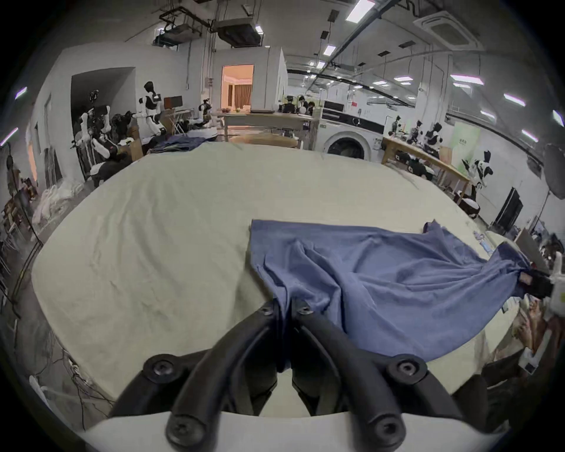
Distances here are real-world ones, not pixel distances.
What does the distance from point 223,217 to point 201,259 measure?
121 millimetres

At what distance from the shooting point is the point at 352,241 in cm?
30.4

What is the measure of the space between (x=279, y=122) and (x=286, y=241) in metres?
1.374

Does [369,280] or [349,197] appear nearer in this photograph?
[369,280]

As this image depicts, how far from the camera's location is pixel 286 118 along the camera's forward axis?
1235 mm

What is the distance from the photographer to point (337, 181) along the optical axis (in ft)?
1.939

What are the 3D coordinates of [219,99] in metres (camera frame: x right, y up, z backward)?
(-2.298, 4.604, -4.659)

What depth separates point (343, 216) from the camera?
0.410m

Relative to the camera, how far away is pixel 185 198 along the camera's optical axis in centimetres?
39.6

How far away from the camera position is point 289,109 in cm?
223.6

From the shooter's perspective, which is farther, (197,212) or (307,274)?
(197,212)

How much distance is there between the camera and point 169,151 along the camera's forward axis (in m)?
0.715

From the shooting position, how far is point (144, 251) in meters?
0.251

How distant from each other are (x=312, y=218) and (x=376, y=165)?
828 mm

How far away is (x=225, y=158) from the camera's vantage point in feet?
2.168

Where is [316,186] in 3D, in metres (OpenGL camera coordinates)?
(0.111, 0.131, -0.530)

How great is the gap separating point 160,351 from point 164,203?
35.7cm

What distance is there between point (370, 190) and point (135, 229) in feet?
2.446

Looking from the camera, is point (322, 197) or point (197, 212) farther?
point (322, 197)

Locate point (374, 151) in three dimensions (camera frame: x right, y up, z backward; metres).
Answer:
(0.837, 0.685, -1.283)

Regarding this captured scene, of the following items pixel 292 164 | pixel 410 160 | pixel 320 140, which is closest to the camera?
pixel 292 164

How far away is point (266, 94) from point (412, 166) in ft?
16.840

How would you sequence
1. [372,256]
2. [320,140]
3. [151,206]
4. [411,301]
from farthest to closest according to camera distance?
[320,140] > [151,206] > [372,256] > [411,301]
